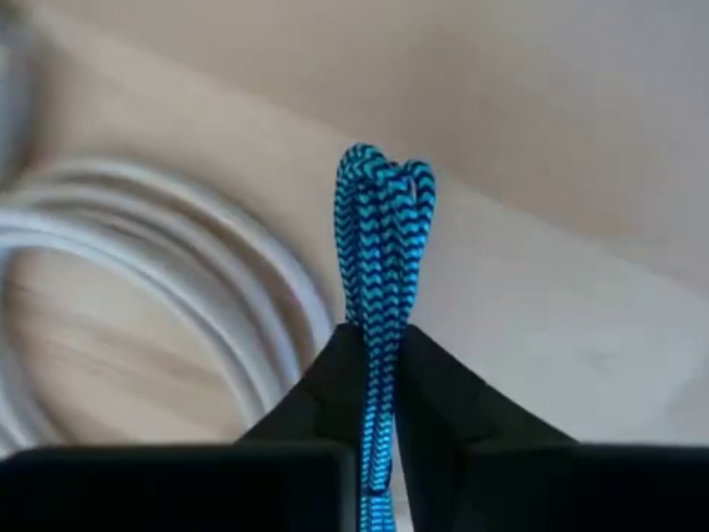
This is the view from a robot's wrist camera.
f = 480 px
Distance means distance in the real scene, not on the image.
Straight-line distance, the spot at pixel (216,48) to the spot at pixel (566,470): 12.7cm.
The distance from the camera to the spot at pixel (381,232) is 9.7cm.
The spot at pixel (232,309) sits 14.7cm from the camera.
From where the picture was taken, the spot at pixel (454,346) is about 15.0cm away.
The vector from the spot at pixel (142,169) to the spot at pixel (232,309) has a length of 5.0cm.
